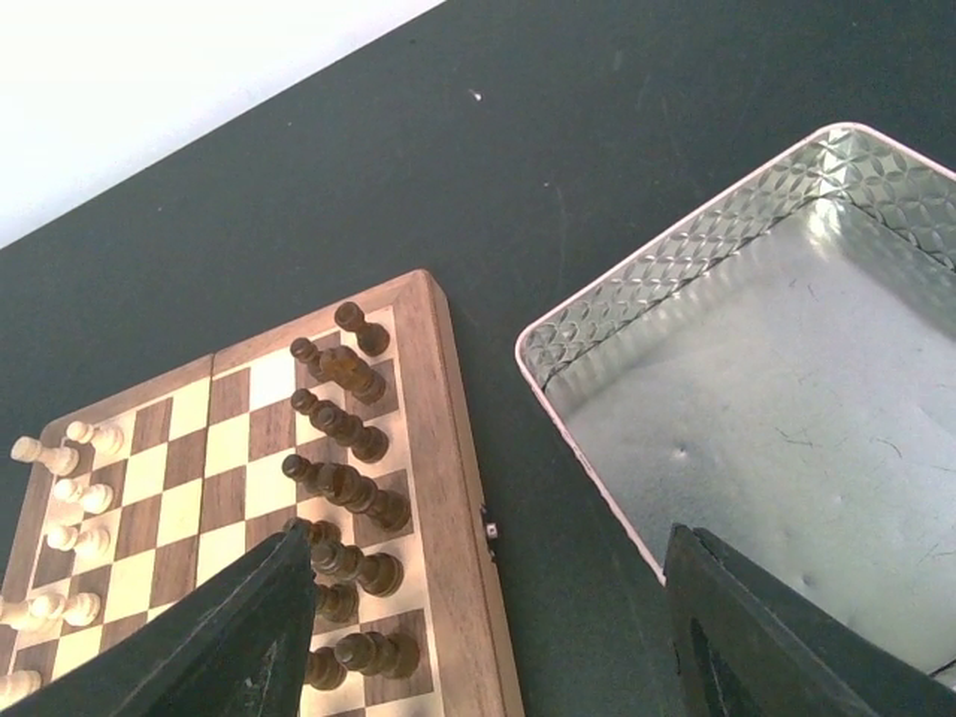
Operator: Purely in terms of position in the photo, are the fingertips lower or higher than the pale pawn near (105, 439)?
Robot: The fingertips are lower in the photo.
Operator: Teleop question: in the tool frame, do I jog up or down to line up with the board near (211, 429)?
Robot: In the gripper's frame, the vertical direction toward the board near (211, 429) is down.
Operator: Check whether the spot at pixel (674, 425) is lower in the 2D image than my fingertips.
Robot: No.
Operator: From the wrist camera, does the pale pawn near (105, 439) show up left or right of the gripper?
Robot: In this image, the pale pawn near (105, 439) sits on the gripper's left.
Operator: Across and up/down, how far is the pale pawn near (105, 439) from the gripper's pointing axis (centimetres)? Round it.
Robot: In the gripper's own frame, pointing the fingers straight at the pale pawn near (105, 439) calls for a shift of 22 centimetres to the left and 12 centimetres down.
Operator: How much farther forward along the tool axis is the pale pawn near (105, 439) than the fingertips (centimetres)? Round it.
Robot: Only counting the approach direction, the pale pawn near (105, 439) is forward of the fingertip plane by 21 centimetres.
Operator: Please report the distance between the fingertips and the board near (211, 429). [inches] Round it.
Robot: Right now, the board near (211, 429) is 11 inches from the gripper tips.
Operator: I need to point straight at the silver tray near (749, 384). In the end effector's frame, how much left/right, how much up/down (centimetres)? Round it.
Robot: To center the silver tray near (749, 384) on the tool axis, the gripper moves 11 centimetres to the right and 5 centimetres down.
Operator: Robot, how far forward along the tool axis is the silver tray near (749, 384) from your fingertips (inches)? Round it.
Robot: In the gripper's forward direction, the gap from the tips to the silver tray near (749, 384) measures 6 inches.
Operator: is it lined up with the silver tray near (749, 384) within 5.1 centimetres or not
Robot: No
